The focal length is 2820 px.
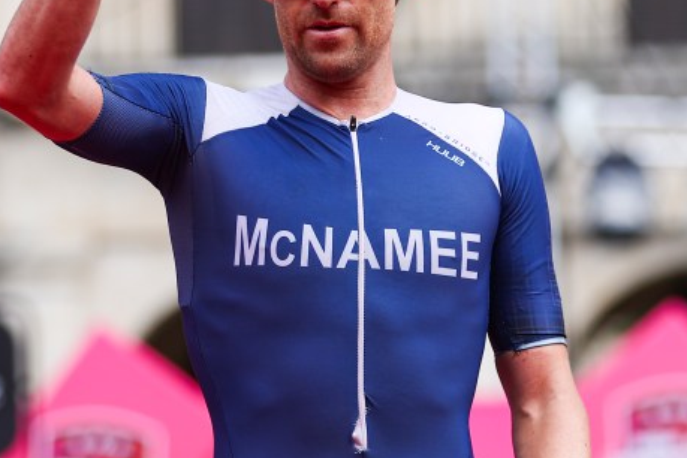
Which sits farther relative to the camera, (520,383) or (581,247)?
(581,247)

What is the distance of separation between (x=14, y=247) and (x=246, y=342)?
50.9 feet

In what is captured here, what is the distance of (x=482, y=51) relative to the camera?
19838 millimetres

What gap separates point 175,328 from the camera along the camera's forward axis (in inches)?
832

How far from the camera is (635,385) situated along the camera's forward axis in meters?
12.1

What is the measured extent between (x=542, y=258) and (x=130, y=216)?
15.3 metres

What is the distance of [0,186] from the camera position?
19.7 metres

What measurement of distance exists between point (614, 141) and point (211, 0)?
3111 mm

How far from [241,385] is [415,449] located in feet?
0.92

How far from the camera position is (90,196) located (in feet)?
64.8

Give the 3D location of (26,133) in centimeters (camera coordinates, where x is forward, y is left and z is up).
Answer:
(1967, 220, 66)

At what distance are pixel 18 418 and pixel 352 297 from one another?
722 cm

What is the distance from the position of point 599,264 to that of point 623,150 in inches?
32.8

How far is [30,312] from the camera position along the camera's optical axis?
19.4 meters

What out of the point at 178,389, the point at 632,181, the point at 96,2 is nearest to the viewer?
the point at 96,2

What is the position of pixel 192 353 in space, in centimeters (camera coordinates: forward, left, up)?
(440, 23, -19)

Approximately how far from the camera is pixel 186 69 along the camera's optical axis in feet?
64.1

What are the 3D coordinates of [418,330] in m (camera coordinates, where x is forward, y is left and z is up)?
(4.32, -0.11, -0.15)

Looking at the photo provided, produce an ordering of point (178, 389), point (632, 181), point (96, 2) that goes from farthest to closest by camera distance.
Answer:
point (632, 181) → point (178, 389) → point (96, 2)

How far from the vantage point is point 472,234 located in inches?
173

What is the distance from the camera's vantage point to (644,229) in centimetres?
1936

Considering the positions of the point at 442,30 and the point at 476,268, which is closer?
the point at 476,268

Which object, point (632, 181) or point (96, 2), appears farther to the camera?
point (632, 181)
